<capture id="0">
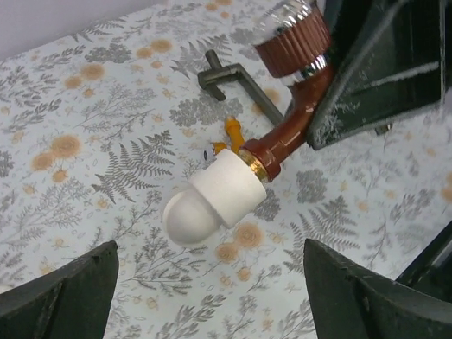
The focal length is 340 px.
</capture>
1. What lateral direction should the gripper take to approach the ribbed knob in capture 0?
right
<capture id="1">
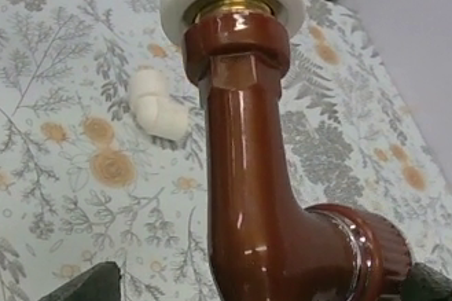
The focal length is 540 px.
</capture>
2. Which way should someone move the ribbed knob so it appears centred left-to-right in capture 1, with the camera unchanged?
left
